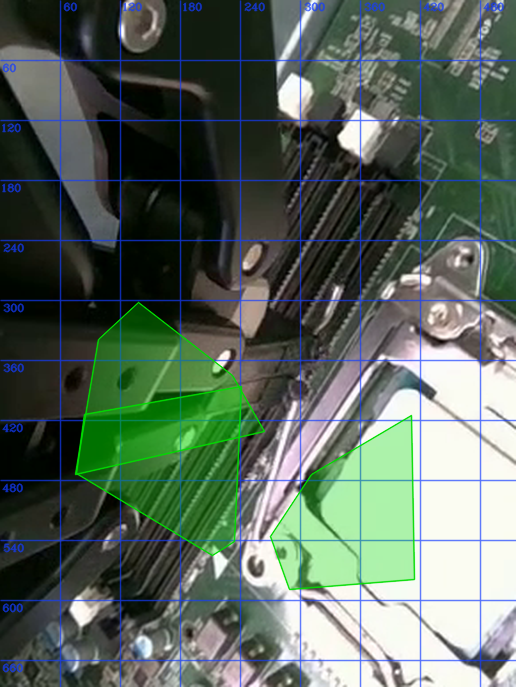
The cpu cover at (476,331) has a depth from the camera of 15.0 centimetres.
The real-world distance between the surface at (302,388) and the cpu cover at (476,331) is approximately 4.1 centimetres.
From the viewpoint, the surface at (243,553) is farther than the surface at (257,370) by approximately 4.9 centimetres.
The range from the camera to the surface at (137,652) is 20.0 centimetres.
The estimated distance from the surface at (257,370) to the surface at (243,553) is 7.0 centimetres.
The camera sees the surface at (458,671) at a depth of 15.0 centimetres.
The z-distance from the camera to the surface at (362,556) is 16.2 centimetres.
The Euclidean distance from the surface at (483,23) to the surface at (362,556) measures 12.2 centimetres.
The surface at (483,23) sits 15.4 centimetres from the camera.
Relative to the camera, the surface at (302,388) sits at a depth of 16.7 centimetres.
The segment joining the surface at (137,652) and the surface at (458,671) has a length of 9.2 centimetres.
